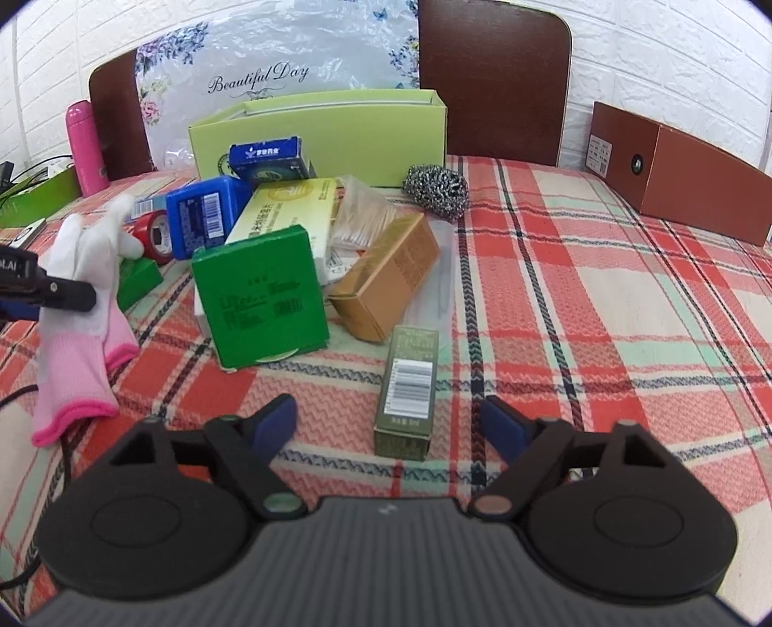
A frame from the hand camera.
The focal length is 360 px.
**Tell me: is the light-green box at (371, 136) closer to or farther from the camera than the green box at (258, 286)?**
farther

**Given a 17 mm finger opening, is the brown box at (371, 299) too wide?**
Yes.

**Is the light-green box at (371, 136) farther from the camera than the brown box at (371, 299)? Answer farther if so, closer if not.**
farther

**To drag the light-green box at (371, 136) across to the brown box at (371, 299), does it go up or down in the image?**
down

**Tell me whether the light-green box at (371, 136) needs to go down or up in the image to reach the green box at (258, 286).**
down

